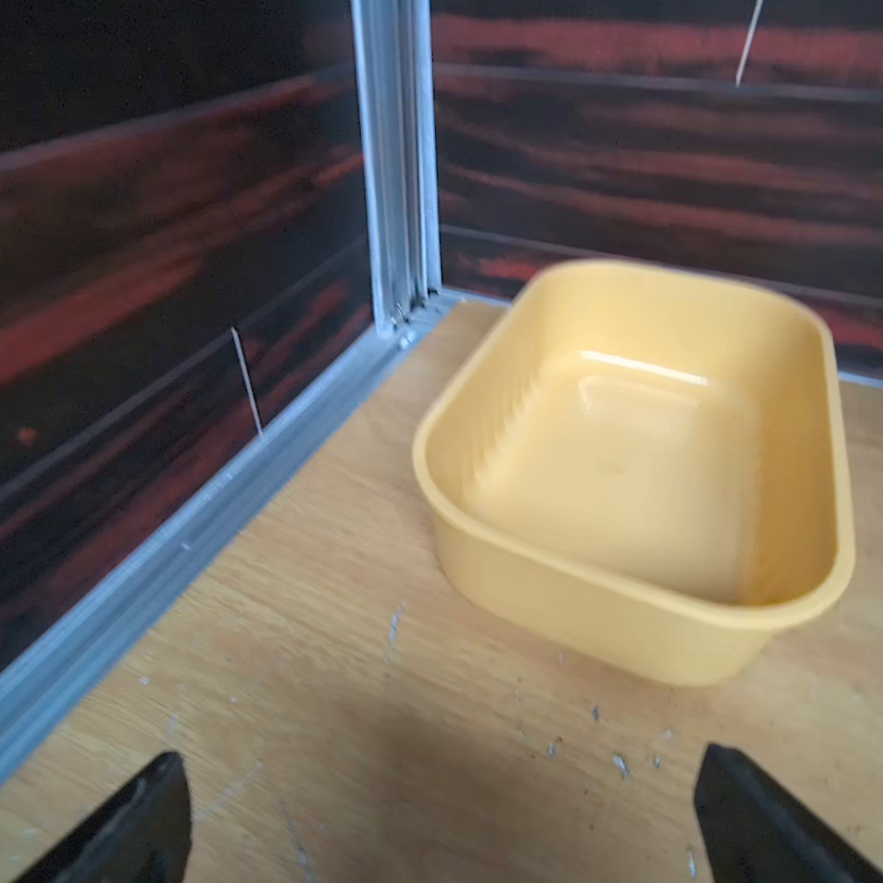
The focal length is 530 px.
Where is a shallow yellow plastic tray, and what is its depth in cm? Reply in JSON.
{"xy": [630, 456], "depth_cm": 31.8}
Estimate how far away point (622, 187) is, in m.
0.39
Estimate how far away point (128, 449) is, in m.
0.30
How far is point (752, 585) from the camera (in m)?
0.25
